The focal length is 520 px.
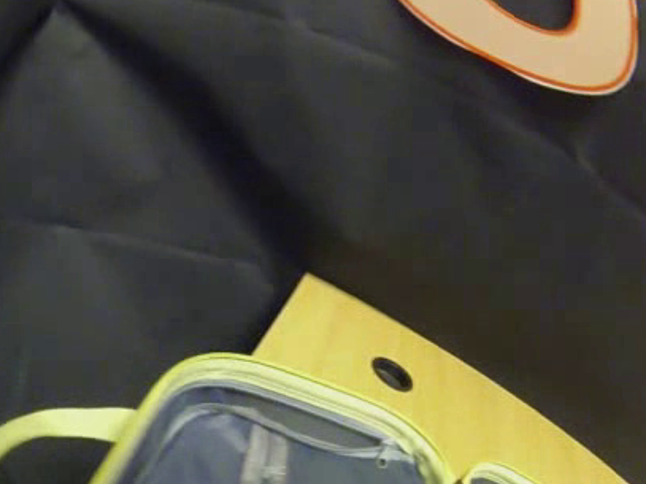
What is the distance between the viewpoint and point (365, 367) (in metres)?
0.51

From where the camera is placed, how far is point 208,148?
634mm

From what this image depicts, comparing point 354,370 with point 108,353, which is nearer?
point 354,370

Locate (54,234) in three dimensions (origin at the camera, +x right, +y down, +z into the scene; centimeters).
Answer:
(-33.5, -1.9, 58.1)

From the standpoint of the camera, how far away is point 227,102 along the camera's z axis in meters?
0.60

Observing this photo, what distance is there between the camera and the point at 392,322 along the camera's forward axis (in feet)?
2.10

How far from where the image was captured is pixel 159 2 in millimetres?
550

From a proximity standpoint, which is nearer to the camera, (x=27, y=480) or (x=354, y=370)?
(x=354, y=370)

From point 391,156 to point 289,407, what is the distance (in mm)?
402

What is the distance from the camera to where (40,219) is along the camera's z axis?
0.57 m

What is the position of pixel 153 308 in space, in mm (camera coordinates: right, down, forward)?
(-233, 104, 663)

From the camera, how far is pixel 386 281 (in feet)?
2.25

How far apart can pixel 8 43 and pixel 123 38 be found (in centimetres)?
13.9

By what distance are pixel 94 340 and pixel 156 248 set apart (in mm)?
176

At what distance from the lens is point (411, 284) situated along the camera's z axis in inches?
26.75

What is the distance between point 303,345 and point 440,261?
25.9 cm

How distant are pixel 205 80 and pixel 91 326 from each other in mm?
407

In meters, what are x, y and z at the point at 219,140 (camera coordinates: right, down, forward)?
(-0.119, -0.145, 0.630)

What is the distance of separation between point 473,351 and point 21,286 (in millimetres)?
640

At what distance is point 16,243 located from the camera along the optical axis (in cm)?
56.2

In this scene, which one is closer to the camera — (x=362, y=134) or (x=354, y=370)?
(x=354, y=370)
